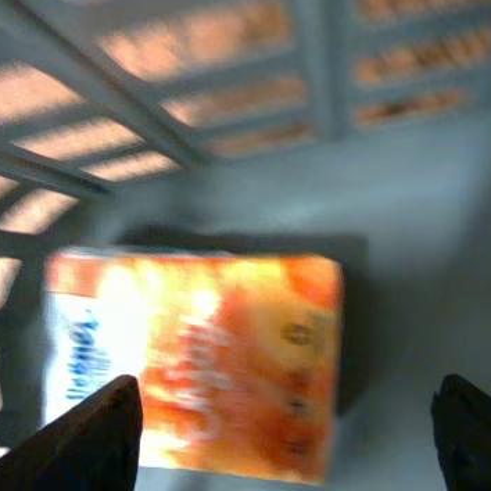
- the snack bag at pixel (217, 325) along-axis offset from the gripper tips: 1.6 centimetres.
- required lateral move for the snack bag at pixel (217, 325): Left.
